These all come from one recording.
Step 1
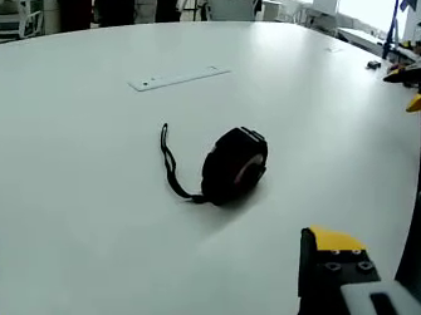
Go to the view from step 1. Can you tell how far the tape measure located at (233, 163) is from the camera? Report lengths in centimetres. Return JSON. {"answer_cm": 29.7}
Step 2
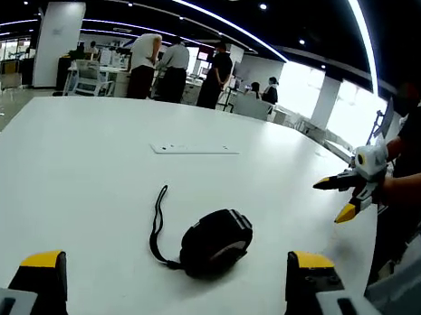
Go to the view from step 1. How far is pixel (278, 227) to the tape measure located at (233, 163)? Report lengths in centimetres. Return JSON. {"answer_cm": 10.2}
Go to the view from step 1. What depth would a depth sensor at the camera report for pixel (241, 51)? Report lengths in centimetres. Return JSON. {"answer_cm": 90.2}
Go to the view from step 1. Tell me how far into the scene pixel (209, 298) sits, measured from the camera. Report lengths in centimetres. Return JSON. {"answer_cm": 23.2}
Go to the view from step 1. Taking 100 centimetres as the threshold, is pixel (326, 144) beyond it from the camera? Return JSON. {"answer": false}
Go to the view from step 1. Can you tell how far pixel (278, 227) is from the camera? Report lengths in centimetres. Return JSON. {"answer_cm": 31.5}
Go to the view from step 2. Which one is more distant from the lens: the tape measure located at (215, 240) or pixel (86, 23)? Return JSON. {"answer": "pixel (86, 23)"}
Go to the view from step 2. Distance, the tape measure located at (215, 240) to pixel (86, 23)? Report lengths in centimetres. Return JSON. {"answer_cm": 722.7}
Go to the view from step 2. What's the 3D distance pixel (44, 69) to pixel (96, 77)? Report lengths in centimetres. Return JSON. {"answer_cm": 302.4}
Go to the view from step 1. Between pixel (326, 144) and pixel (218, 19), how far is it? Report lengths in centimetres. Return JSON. {"answer_cm": 141.6}
